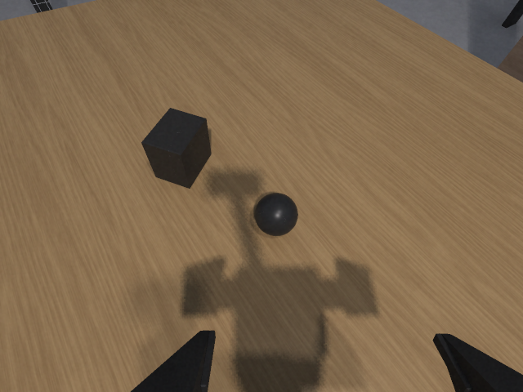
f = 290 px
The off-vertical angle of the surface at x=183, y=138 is 90 degrees.
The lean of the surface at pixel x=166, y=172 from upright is 0 degrees.
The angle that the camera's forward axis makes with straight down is 33 degrees.
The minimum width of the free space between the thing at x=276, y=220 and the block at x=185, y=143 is 7.5 centimetres.
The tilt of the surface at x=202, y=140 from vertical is 0 degrees.
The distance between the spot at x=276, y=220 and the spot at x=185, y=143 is 10.8 centimetres.
